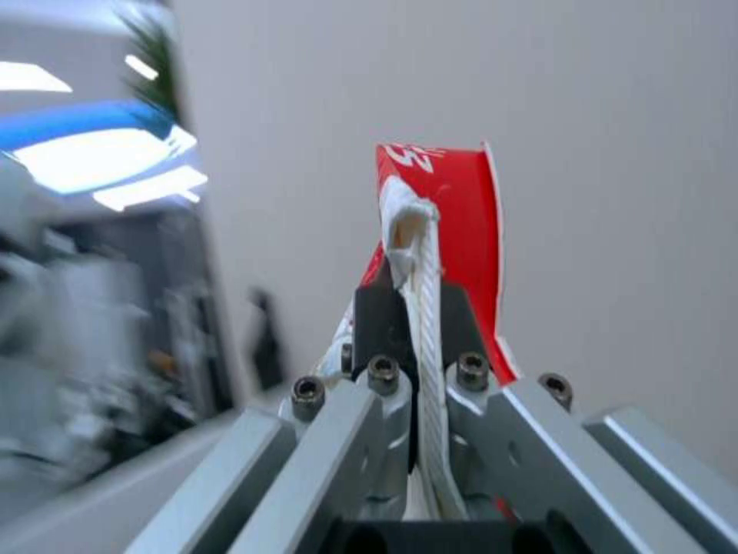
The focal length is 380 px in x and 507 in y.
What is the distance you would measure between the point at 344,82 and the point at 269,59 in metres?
0.371

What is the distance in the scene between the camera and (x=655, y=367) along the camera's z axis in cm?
52.3

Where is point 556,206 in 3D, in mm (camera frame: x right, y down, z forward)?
(288, -82, 579)

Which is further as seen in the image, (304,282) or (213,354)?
(213,354)

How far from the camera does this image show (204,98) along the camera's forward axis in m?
1.595

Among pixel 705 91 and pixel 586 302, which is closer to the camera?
pixel 705 91

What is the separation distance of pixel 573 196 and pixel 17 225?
53.86 inches

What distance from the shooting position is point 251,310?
1.596 meters

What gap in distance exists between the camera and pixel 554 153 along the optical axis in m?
0.566

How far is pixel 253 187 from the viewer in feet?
4.470

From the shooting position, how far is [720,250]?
0.450 m

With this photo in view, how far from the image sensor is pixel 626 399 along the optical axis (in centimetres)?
55.7

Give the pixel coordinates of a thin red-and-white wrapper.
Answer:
(453, 222)

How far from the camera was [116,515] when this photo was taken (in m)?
0.655

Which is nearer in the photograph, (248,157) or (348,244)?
(348,244)

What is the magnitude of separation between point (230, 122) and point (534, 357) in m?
1.252

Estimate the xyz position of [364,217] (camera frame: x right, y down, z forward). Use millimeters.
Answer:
(-17, -110, 924)

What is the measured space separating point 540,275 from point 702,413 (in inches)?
9.55
